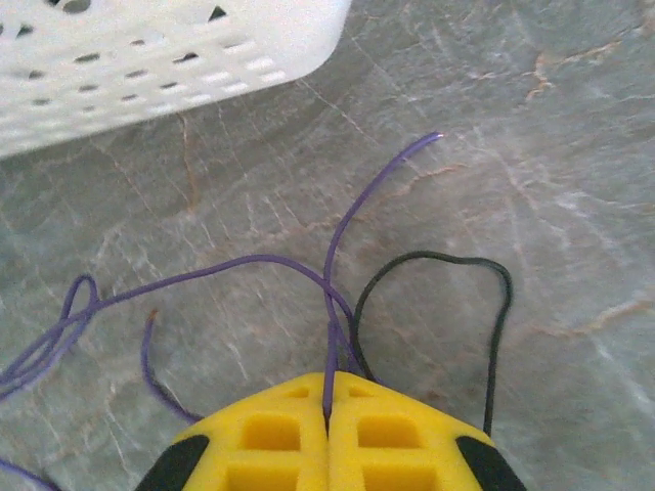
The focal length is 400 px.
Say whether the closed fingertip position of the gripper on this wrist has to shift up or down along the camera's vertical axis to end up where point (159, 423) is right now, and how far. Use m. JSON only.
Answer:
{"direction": "down", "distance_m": 0.022}

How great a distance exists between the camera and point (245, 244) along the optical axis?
12.2 cm

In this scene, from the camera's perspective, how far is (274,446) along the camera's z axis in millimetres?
73

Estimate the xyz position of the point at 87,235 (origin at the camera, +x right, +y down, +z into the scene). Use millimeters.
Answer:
(-80, -2, 130)

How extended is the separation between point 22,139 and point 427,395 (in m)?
0.131

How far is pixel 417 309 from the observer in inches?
4.48

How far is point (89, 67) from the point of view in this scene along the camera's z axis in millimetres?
67

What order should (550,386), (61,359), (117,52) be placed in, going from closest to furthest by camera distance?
(117,52) → (550,386) → (61,359)

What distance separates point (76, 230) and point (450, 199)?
120mm

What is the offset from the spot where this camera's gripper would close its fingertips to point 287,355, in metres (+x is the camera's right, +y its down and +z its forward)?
(-0.014, -0.002, 0.025)

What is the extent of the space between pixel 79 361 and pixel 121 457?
0.110 feet

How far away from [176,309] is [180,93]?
0.212 feet

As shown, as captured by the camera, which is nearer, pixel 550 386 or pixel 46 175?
pixel 550 386

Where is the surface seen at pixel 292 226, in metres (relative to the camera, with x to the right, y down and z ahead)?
(-0.012, -0.005, 0.120)

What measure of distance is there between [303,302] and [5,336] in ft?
0.339

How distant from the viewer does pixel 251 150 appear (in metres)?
0.123

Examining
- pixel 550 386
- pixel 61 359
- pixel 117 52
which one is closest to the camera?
pixel 117 52

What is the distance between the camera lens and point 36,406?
0.131 m

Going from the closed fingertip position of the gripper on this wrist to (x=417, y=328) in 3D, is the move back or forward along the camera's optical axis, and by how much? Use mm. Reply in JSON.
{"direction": "forward", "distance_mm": 20}

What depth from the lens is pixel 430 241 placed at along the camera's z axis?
114 mm

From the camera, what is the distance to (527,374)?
0.109 metres

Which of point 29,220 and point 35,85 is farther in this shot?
point 29,220

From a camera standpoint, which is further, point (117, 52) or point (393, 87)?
point (393, 87)

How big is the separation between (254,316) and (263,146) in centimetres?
5.2

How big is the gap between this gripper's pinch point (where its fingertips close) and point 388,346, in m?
0.027

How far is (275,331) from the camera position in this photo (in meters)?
0.120

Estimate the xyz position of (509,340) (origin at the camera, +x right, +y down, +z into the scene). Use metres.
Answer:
(0.049, 0.027, 0.110)
